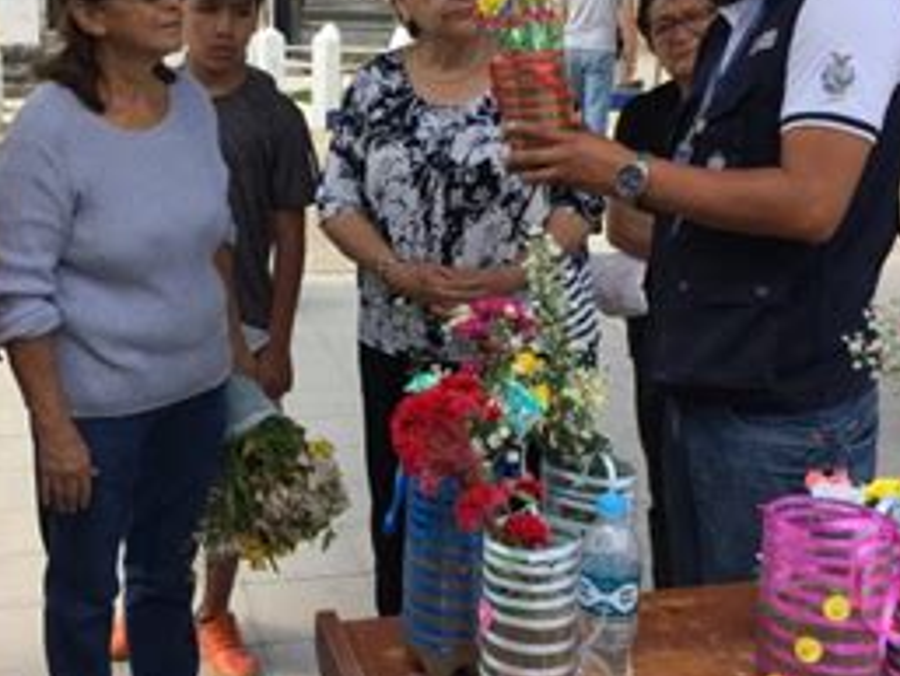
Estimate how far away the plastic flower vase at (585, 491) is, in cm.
170.2
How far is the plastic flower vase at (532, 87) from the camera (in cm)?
186.0
